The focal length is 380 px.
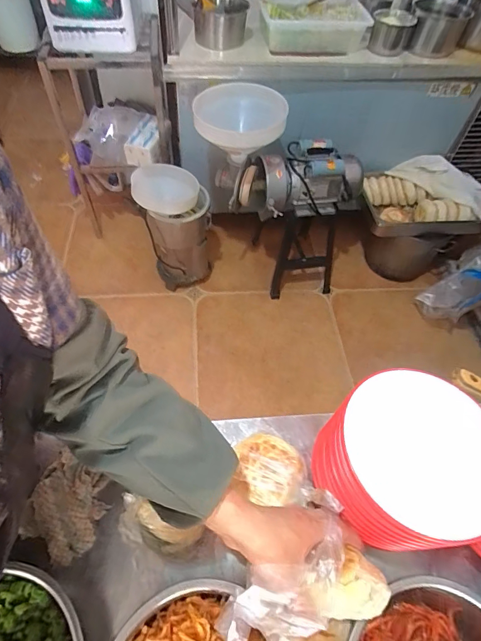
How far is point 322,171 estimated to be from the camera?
4.288 feet

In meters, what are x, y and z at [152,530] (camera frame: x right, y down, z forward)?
(-0.101, 0.239, 0.442)

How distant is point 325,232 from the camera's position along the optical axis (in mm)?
1920

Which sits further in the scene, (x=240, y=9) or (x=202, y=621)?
(x=240, y=9)

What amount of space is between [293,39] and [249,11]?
0.18m

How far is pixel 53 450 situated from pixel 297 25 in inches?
57.44

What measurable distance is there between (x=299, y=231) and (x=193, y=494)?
5.882 ft

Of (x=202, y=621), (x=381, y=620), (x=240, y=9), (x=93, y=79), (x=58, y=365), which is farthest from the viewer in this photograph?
(x=93, y=79)

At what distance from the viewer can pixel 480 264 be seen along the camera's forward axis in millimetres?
1636

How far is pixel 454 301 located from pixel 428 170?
59.3 cm

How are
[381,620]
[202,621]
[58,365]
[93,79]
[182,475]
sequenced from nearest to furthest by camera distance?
[58,365]
[182,475]
[202,621]
[381,620]
[93,79]

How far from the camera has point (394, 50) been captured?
1.38 metres

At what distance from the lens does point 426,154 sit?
1708 mm

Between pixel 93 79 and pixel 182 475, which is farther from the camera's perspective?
pixel 93 79

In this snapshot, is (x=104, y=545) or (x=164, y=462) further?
(x=104, y=545)

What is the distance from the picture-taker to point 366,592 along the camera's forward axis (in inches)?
14.78

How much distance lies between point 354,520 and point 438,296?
143.5cm

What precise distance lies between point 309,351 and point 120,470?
50.36 inches

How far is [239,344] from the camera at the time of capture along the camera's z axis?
5.200 feet

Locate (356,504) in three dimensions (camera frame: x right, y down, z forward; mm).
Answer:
(118, 187, 402)

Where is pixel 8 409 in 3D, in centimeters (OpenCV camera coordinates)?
(-16.2, 6.1, 26.0)

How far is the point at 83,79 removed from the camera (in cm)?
149.1

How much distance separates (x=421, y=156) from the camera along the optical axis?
1660 mm
